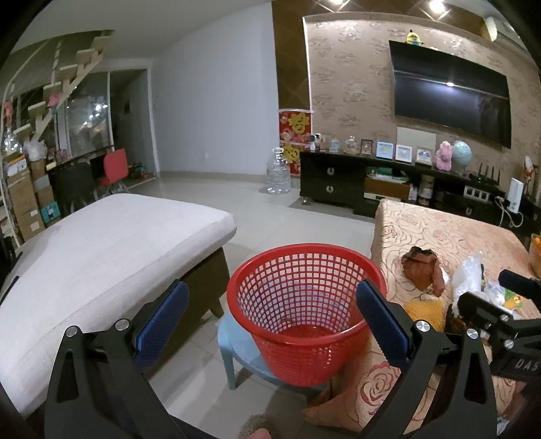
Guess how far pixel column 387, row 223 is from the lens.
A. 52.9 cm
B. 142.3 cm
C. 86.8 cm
A.
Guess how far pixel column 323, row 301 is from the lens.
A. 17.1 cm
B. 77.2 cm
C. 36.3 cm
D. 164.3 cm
C.
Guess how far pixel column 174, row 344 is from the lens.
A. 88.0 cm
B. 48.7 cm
B.
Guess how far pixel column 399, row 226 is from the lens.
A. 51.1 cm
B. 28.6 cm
A.
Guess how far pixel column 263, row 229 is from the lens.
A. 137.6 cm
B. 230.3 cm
A.
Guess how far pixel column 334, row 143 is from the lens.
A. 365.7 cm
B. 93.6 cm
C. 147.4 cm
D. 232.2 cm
C.
